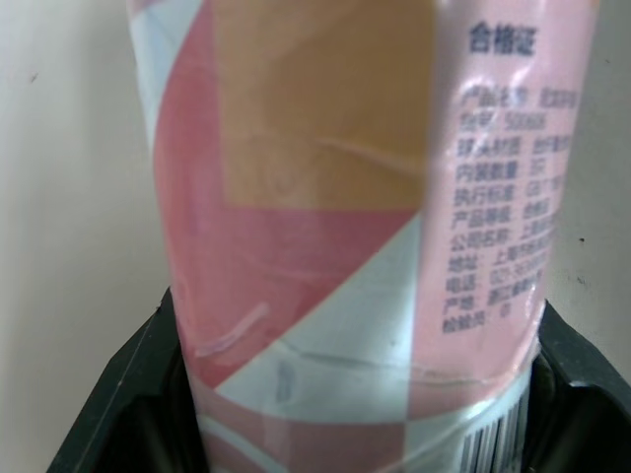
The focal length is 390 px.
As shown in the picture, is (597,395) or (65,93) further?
(65,93)

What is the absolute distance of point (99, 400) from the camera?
0.060m

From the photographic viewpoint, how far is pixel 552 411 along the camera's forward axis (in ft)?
0.202

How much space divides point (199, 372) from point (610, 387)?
63 mm

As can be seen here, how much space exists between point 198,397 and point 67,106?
0.111 m

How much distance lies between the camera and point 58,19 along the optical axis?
13.5cm

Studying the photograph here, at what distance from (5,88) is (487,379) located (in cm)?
16.4

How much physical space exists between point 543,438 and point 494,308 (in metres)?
0.027

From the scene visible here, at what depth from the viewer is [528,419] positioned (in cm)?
6.5

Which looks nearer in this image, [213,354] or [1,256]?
[213,354]

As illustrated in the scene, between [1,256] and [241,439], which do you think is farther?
[1,256]

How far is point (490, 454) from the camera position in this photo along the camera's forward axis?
0.198ft

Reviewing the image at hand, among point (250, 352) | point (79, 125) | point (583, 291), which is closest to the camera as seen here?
point (250, 352)

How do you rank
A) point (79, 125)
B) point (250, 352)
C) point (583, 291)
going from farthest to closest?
point (79, 125)
point (583, 291)
point (250, 352)

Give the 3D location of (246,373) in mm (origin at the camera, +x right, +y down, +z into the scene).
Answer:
(-10, 20, 56)

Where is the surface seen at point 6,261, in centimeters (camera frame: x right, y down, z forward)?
(-9.0, 0.7, 11.1)

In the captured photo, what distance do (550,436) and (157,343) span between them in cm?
6.8

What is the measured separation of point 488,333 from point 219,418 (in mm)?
43

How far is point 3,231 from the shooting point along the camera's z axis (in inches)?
4.46

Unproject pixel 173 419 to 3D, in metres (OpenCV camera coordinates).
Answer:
(-0.023, 0.030, 0.062)

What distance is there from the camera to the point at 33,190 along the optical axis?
0.383 feet

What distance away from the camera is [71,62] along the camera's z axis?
0.425ft

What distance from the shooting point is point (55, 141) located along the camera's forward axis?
12.1cm
